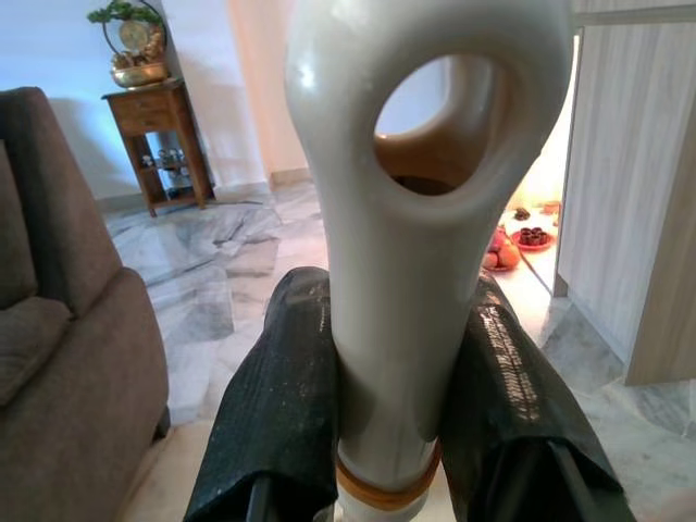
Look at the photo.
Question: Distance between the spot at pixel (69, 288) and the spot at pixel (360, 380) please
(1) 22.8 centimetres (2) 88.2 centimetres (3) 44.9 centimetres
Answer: (2)

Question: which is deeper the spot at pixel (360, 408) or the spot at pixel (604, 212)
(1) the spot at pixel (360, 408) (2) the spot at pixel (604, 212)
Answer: (2)

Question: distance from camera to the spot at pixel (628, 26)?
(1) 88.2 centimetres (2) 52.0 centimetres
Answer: (1)

